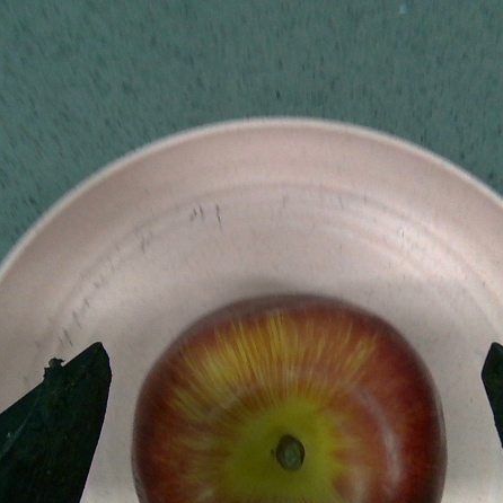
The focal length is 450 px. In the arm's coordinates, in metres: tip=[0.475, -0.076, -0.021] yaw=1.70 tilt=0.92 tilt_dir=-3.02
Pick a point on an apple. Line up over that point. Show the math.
Apple: pixel (288, 423)
Spot straight below the gripper: (296, 358)
Gap right in the picture ≈ -0.002 m
Gap up in the picture ≈ -0.014 m
Picture right, in the arm's axes = (cos(yaw), sin(yaw)) = (cos(1.70), sin(1.70)) = (-0.129, 0.992)
Picture up, in the arm's axes = (-sin(yaw), cos(yaw)) = (-0.992, -0.129)
Move = gap right * picture right + gap up * picture up = -0.002 * (-0.129, 0.992) + (-0.014) * (-0.992, -0.129) = (0.014, 0.000) m
New position = tip + move = (0.475, -0.076) + (0.014, 0.000) = (0.489, -0.076) m
Distance to move = sqrt(0.014^2 + 0.000^2) = 0.014 m
Already lined up (within 0.02 m)? 0.014 < 0.02, so yes
